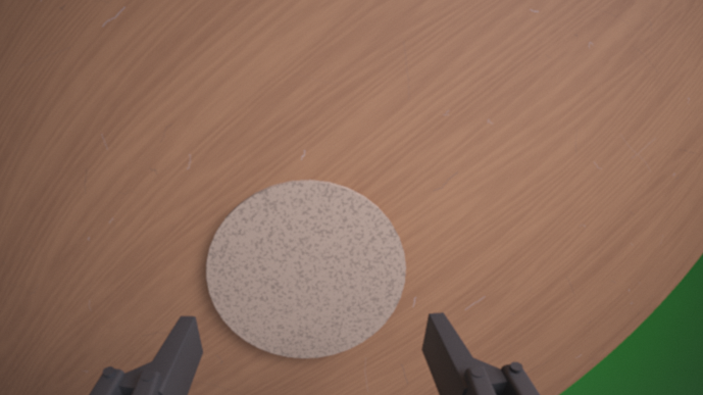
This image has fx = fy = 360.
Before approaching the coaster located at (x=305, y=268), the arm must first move 0.1in left and 0.4in up.
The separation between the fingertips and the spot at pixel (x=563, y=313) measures 7.4in.
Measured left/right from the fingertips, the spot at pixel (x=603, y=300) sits 8.6in right.
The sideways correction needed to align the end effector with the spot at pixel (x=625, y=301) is 9.9in right.
